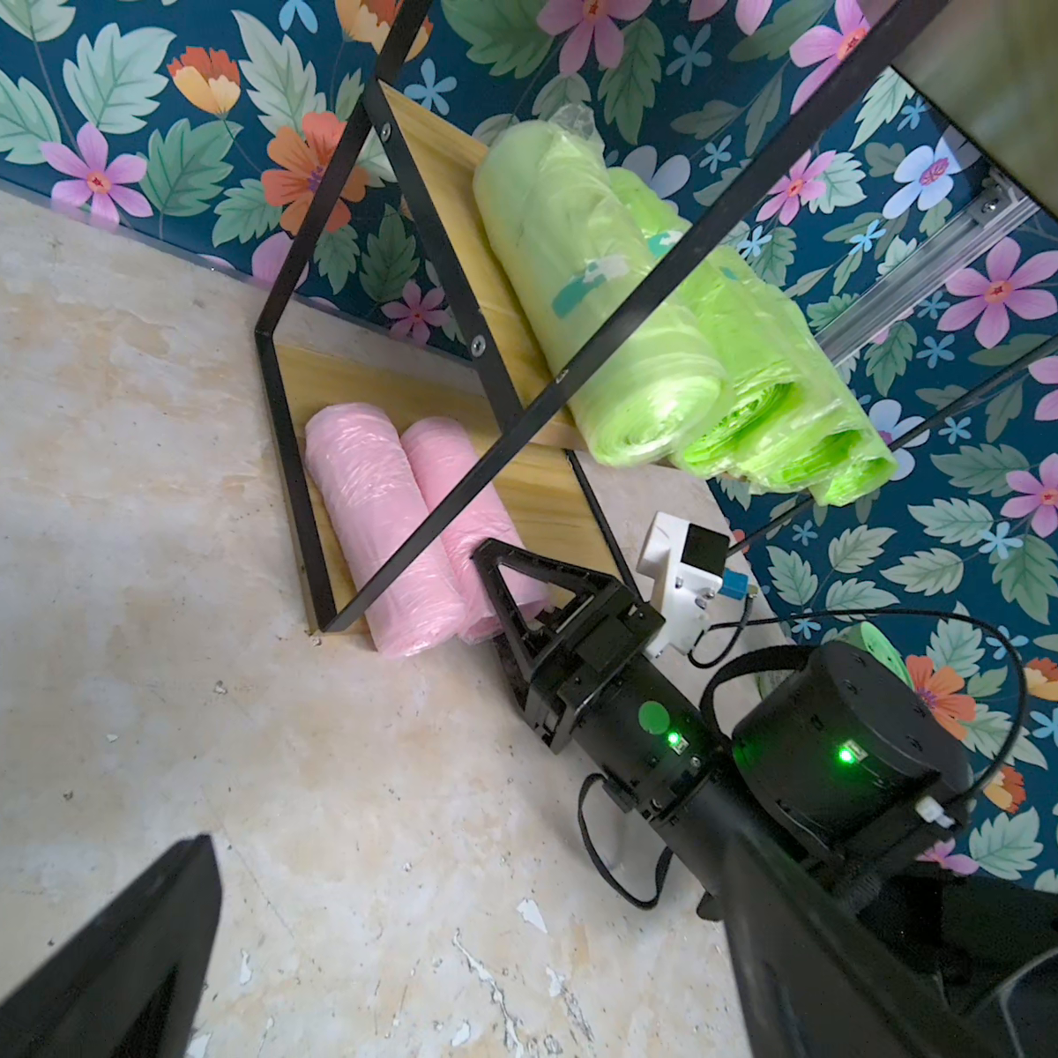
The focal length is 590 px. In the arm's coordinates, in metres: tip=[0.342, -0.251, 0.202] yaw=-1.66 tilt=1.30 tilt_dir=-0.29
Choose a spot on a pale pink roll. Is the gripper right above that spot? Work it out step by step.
Pale pink roll: at (354, 457)
Going straight down, the gripper lands at: (168, 1015)
Error right in the picture ~ 0.004 m
Error up in the picture ~ 0.227 m
Picture right, in the arm's axes = (cos(yaw), sin(yaw)) = (cos(-1.66), sin(-1.66)) = (-0.089, -0.996)
Picture up, in the arm's axes = (-sin(yaw), cos(yaw)) = (0.996, -0.089)
Move = error right * picture right + error up * picture up = 0.004 * (-0.089, -0.996) + 0.227 * (0.996, -0.089) = (0.226, -0.024) m
Goal = tip + move = (0.342, -0.251) + (0.226, -0.024) = (0.568, -0.275) m
Distance to move = sqrt(0.226**2 + (-0.024)**2) = 0.227 m
Lined up (within 0.02 m)? 0.227 >= 0.02, so no
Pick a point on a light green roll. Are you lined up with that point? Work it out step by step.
Light green roll: at (566, 236)
Going straight down, the gripper lands at: (168, 1015)
Error right in the picture ~ 0.016 m
Error up in the picture ~ 0.197 m
Picture right, in the arm's axes = (cos(yaw), sin(yaw)) = (cos(-1.66), sin(-1.66)) = (-0.089, -0.996)
Picture up, in the arm's axes = (-sin(yaw), cos(yaw)) = (0.996, -0.089)
Move = error right * picture right + error up * picture up = 0.016 * (-0.089, -0.996) + 0.197 * (0.996, -0.089) = (0.195, -0.033) m
Goal = tip + move = (0.342, -0.251) + (0.195, -0.033) = (0.537, -0.284) m
Distance to move = sqrt(0.195**2 + (-0.033)**2) = 0.198 m
Lined up (within 0.02 m)? 0.198 >= 0.02, so no
